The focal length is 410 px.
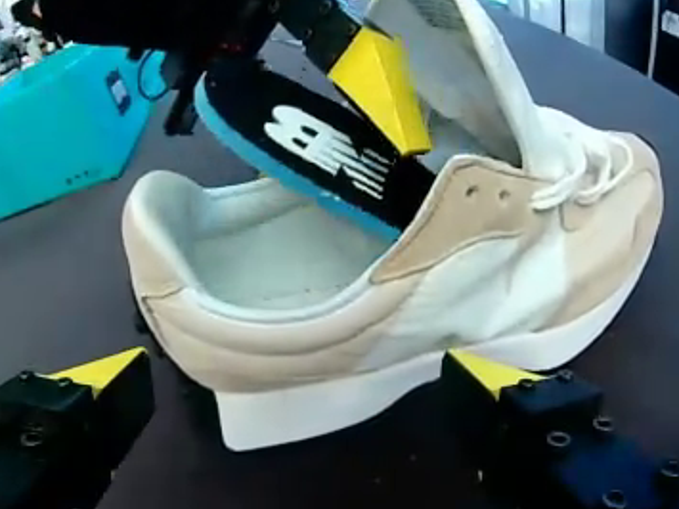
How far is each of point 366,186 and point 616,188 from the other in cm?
12.1

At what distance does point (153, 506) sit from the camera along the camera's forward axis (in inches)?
6.10

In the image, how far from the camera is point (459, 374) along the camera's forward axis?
0.107 meters

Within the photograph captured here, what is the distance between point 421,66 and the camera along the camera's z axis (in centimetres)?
14.8

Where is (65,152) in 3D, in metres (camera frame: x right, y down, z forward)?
(-0.301, -0.106, 0.362)

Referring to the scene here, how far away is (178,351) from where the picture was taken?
0.133m

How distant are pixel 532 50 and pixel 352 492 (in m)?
0.540

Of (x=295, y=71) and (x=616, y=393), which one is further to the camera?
(x=295, y=71)

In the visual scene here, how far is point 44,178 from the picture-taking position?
14.77 inches

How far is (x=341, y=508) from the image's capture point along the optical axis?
0.150m

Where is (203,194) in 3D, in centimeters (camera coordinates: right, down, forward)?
(-5.5, -2.4, 15.8)

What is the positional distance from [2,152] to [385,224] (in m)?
0.466

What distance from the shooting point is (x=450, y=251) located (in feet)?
0.393

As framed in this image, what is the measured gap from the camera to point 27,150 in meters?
0.346

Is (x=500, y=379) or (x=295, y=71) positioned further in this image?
(x=295, y=71)

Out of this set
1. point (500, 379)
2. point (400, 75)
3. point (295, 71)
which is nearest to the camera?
point (500, 379)

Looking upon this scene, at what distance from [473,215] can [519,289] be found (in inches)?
1.84

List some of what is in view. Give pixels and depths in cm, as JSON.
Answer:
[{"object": "shoe", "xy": [456, 253], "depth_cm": 12.0}]
